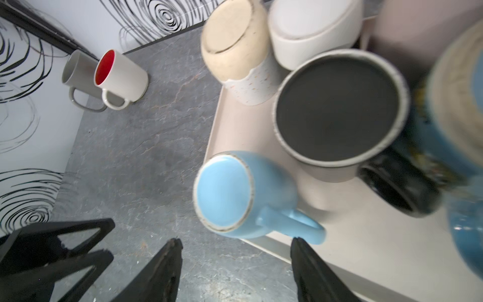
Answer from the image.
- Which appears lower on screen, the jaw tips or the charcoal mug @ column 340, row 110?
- The jaw tips are lower in the shot.
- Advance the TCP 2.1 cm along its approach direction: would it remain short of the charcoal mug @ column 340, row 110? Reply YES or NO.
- YES
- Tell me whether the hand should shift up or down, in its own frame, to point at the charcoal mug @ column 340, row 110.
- It's up in the gripper's frame.
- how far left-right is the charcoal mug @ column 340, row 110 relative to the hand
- Maybe 7.0 cm right.
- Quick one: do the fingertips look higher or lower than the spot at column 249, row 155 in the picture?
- In the picture, the fingertips appear lower than the spot at column 249, row 155.
